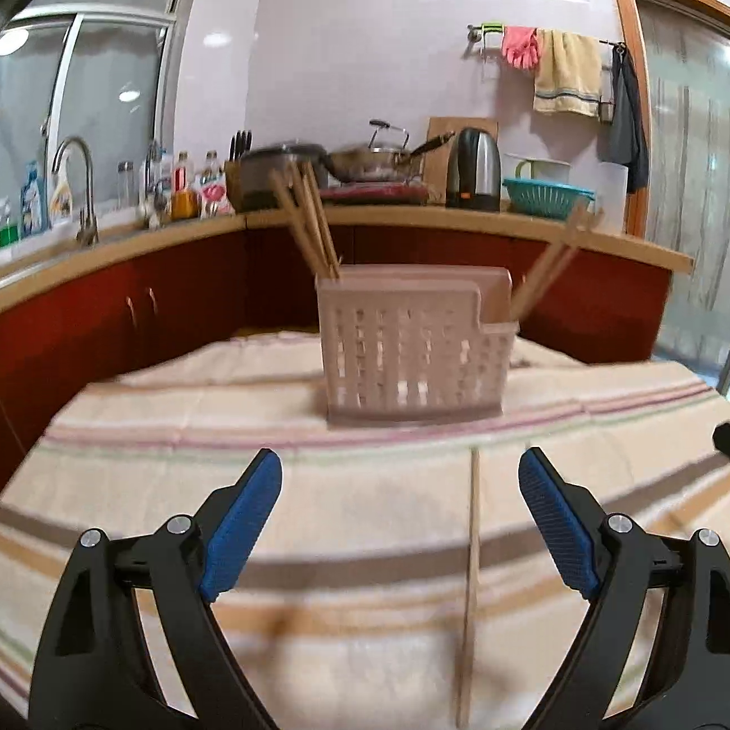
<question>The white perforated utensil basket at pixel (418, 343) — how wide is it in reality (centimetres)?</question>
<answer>Roughly 17.5 centimeters.</answer>
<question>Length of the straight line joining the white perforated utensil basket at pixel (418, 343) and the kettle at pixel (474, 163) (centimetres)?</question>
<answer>Roughly 66.6 centimeters.</answer>
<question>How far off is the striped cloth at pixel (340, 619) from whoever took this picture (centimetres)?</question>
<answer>Roughly 16.6 centimeters.</answer>
